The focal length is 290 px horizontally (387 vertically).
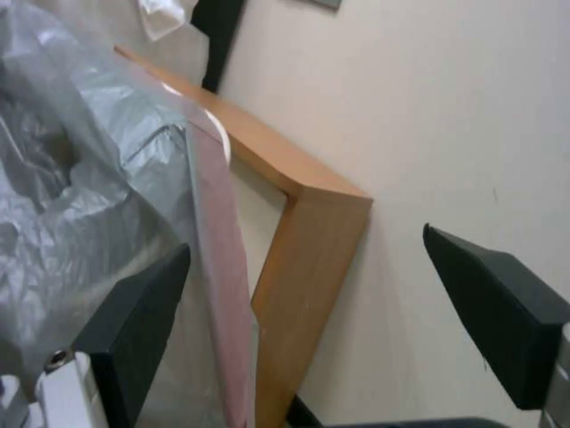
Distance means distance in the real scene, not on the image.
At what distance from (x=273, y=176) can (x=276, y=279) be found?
0.312ft

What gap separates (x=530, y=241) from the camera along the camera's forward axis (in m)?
0.468

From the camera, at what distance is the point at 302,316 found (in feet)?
1.571

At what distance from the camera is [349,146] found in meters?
0.616

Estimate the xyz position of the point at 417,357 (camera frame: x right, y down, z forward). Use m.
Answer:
(0.253, 0.208, 0.552)

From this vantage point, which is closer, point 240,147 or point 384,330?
point 240,147

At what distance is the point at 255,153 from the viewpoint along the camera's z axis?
12.25 inches

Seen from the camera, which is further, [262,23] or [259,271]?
[262,23]

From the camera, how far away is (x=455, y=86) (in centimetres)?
52.0

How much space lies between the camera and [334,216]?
1.370ft

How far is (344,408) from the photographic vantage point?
2.062ft

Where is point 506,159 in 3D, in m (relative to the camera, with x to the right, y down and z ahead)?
(0.373, -0.068, 0.483)

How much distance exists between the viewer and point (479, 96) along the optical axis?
50.2 centimetres

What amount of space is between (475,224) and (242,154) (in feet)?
1.409

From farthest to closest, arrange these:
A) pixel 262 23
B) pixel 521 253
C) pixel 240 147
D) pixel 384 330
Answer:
1. pixel 262 23
2. pixel 384 330
3. pixel 521 253
4. pixel 240 147

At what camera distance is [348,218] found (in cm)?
47.9

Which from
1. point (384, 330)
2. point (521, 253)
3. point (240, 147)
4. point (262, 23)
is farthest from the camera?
point (262, 23)

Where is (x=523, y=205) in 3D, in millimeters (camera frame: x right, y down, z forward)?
(393, -10, 472)

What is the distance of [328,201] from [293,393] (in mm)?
438

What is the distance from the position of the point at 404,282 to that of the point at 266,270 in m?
0.349

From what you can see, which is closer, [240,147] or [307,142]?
[240,147]

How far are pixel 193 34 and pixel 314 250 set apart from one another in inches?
20.08

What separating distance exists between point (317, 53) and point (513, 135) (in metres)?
0.396
